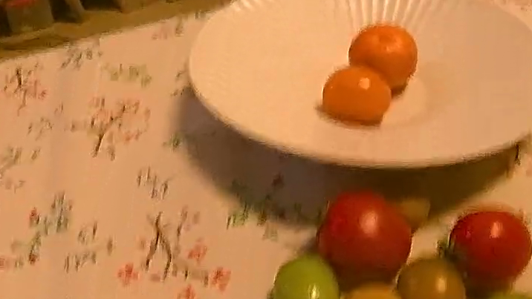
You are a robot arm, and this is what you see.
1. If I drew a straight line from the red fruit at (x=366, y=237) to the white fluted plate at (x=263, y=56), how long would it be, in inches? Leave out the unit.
6.1
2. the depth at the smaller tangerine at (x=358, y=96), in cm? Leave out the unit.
29.5
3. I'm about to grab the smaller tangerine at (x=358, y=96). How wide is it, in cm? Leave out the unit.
3.8
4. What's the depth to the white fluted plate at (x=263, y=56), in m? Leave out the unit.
0.328
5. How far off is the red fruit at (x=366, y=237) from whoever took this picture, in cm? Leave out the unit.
22.7
